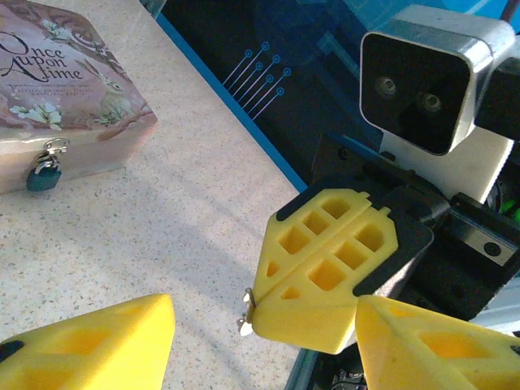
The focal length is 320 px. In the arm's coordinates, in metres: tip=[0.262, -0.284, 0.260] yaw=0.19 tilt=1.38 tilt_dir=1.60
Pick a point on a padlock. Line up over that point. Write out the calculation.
Padlock: at (43, 178)
Going straight down, the gripper lands: below the image
Error right in the image ≈ -0.098 m
Error up in the image ≈ 0.178 m
Image right, in the arm's axes = (cos(yaw), sin(yaw)) = (cos(0.19), sin(0.19)) = (0.982, 0.189)
Image up, in the arm's axes = (-sin(yaw), cos(yaw)) = (-0.189, 0.982)
Move = error right × image right + error up × image up = -0.098 × (0.982, 0.189) + 0.178 × (-0.189, 0.982) = (-0.130, 0.156) m
New position = tip + move = (0.262, -0.284) + (-0.130, 0.156) = (0.132, -0.128) m
Length of the move = √((-0.130)² + 0.156²) = 0.203 m
Lined up already (within 0.02 m)? 0.203 ≥ 0.02, so no
